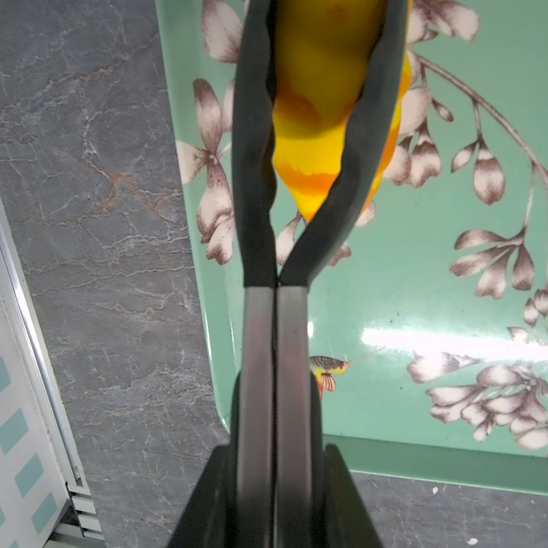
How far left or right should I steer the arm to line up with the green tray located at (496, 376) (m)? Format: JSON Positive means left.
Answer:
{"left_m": -0.132}
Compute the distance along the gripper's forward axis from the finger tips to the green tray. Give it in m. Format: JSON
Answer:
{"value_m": 0.091}
